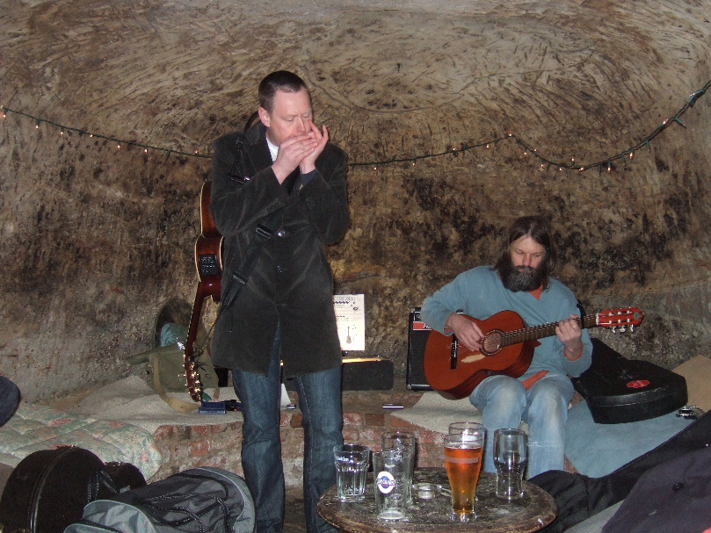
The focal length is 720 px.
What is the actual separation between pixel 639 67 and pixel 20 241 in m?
3.26

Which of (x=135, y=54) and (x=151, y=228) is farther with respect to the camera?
(x=151, y=228)

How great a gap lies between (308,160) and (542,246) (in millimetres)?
1496

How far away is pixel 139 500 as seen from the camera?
2.01 meters

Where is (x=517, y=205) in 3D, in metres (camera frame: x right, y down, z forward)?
(1.12, -0.43, 4.99)

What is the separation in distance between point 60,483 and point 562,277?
354 centimetres

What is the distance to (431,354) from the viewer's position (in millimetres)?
3631

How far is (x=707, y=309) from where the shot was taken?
403cm

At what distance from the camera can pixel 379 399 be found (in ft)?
14.2

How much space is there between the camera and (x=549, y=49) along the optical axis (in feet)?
12.5

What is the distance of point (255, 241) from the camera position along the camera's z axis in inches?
91.1

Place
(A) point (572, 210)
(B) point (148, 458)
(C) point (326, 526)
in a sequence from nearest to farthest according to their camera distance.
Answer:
(C) point (326, 526) < (B) point (148, 458) < (A) point (572, 210)

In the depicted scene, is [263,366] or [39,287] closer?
[263,366]

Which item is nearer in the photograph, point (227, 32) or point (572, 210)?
point (227, 32)

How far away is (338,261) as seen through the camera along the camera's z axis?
5.26 m

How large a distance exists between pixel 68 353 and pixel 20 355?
351 millimetres

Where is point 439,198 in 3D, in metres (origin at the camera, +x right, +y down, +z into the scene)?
(0.61, -0.49, 5.19)

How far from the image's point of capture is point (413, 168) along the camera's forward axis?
17.1 feet

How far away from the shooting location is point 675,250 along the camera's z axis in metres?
4.24

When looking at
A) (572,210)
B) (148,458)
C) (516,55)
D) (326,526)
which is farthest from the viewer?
(572,210)

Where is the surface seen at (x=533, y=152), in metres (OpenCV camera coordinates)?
(1.19, -0.76, 4.81)

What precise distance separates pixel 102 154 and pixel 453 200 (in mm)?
2378

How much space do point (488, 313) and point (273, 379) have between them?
1.38 m
